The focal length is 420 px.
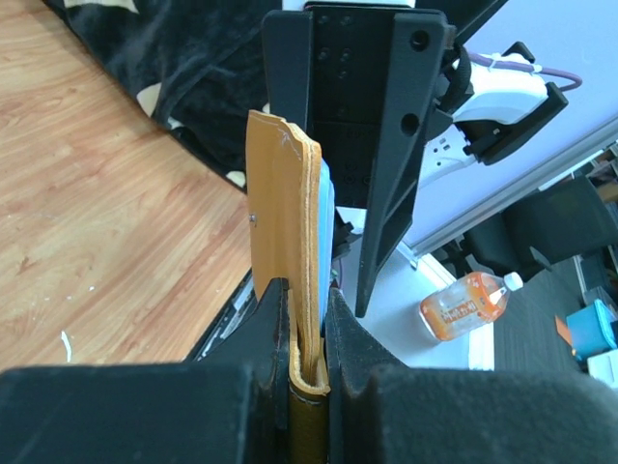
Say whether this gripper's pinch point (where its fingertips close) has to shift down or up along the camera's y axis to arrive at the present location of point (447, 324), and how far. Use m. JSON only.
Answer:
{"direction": "down", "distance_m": 0.163}

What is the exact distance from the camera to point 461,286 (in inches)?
31.74

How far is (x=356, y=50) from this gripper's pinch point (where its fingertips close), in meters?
0.109

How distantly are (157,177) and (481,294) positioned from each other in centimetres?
60.0

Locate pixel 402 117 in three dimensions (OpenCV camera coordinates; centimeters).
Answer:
(3.9, -4.7, 17.3)

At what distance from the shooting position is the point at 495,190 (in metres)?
0.837

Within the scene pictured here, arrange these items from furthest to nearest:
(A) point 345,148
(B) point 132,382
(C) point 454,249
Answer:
(C) point 454,249
(A) point 345,148
(B) point 132,382

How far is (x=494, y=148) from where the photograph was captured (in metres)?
0.511

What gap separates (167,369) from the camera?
0.034 m

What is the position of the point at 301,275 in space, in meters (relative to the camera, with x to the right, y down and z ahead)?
(-0.002, 0.012, 0.114)

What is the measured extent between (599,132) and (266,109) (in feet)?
1.888

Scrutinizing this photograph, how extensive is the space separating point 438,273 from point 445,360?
0.236m

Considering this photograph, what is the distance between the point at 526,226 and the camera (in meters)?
2.500

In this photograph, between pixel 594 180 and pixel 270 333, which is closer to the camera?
pixel 270 333

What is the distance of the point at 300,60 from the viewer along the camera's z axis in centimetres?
17.7

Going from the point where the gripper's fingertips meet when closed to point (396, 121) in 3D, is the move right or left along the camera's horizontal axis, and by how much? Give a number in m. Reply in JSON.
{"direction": "right", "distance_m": 0.036}

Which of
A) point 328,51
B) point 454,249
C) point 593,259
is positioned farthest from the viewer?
point 593,259

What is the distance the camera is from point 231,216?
68.1cm

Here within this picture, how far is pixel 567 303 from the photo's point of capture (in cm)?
401.9

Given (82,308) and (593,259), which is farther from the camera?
(593,259)

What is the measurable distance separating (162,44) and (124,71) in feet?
0.278

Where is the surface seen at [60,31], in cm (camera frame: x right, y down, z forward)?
(-38.9, -31.4, 65.2)

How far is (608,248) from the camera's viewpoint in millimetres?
4531

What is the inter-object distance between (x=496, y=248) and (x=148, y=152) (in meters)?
2.157

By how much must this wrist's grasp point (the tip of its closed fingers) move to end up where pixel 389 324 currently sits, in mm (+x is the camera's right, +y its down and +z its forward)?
(154, 156, 645)

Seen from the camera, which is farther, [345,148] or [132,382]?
[345,148]

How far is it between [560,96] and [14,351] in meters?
0.623
